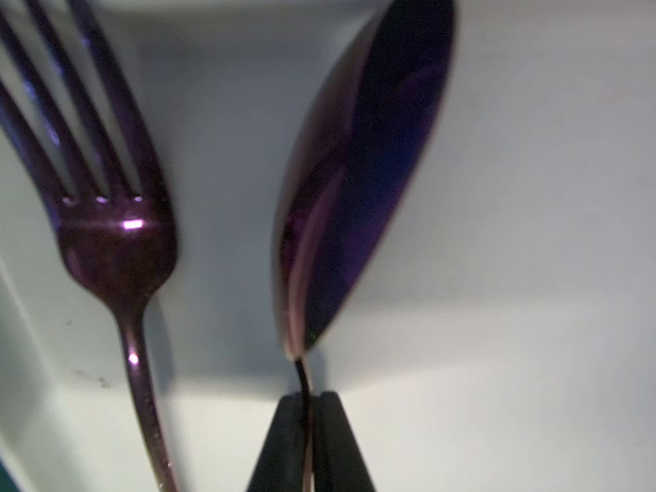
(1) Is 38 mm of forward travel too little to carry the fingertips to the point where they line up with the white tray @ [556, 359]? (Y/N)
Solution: N
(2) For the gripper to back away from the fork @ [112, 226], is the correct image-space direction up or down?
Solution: down
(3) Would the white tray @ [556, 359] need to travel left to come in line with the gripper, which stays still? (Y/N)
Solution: Y
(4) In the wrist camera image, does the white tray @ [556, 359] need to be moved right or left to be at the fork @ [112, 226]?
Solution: left
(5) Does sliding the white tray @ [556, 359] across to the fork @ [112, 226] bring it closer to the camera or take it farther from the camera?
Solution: closer
